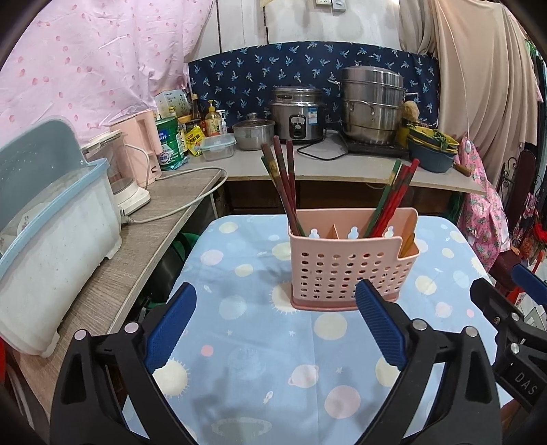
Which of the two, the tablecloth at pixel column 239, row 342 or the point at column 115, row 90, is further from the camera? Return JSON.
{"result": "point at column 115, row 90"}
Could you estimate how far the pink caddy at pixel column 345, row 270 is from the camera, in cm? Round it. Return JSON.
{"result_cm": 25}
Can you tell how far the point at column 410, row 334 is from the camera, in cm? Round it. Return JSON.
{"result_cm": 6}
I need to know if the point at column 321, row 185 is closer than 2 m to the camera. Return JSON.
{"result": true}
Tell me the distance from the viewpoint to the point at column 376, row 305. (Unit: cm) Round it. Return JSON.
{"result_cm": 8}
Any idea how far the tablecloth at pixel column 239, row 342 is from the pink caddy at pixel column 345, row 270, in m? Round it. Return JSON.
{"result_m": 0.18}
